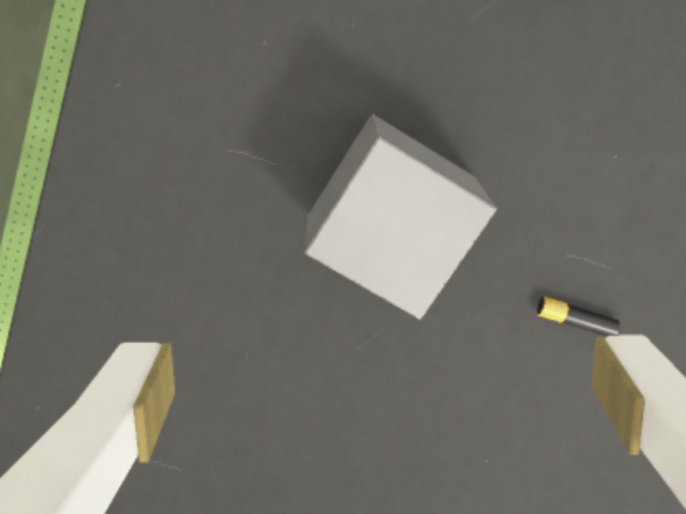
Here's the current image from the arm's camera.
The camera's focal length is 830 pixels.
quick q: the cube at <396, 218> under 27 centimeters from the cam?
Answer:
No
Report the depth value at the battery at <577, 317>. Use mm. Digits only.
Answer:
441
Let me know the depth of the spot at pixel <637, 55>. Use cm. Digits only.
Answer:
40.5
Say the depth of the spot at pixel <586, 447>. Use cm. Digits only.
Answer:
47.9
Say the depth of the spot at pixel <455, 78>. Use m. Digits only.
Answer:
0.408
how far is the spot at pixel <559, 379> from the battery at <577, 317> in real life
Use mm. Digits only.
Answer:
44
